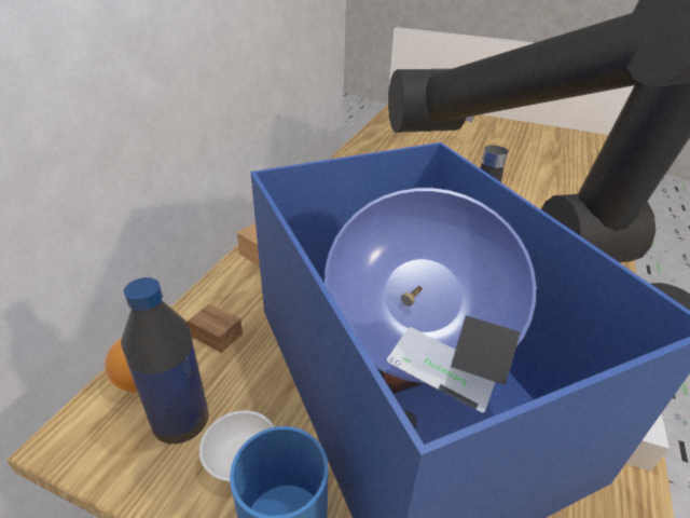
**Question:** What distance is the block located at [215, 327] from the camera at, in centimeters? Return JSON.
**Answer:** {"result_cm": 60.2}

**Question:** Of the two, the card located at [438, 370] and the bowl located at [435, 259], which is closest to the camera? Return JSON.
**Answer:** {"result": "card"}

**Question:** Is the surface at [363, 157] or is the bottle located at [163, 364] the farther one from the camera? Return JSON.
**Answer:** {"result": "surface at [363, 157]"}

